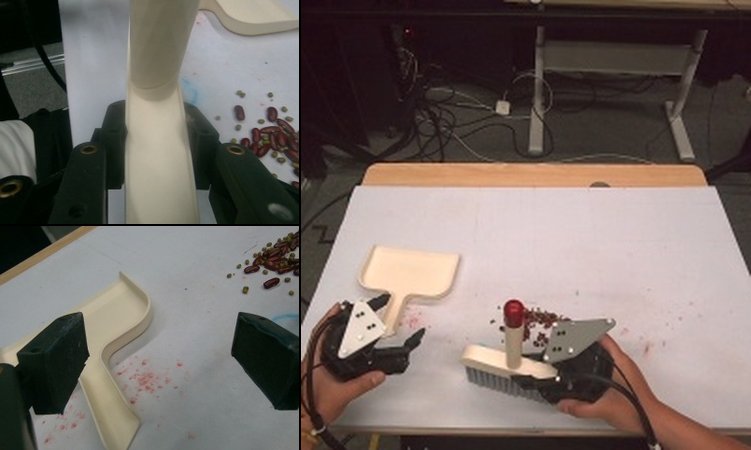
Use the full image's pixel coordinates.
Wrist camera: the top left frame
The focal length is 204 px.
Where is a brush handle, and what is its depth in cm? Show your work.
Location: (156, 116)
Edges: (125, 111), (184, 111)
Apparent size = 184 − 125 = 59 px
True size ≈ 2.7 cm
Distance = focal length × true size ÷ apparent size = 204 × 2.7 ÷ 59 = 9.3 cm
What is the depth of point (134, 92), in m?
0.100
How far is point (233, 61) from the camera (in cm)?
23.1
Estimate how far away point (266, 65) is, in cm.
22.6
